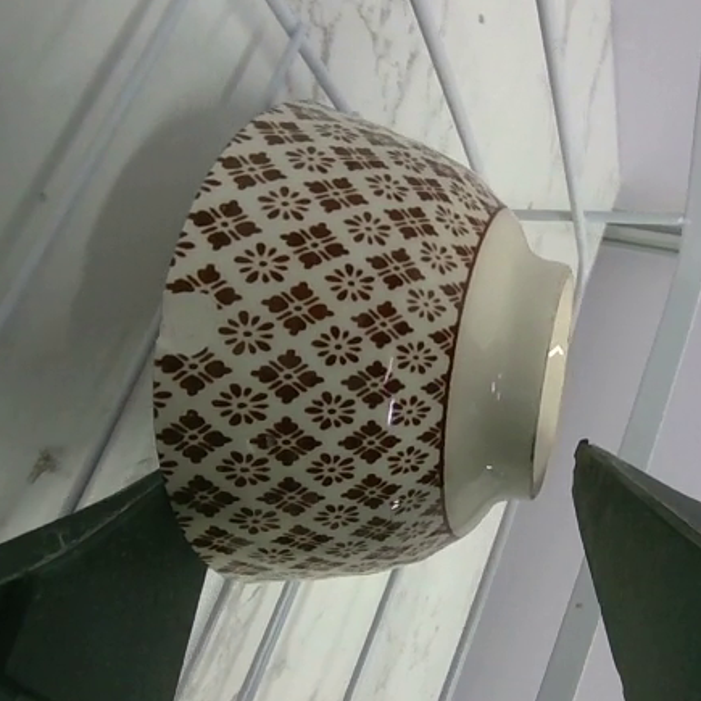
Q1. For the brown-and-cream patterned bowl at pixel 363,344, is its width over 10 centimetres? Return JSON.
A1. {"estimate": false}

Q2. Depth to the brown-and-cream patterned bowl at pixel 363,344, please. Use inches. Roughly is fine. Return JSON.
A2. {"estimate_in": 4}

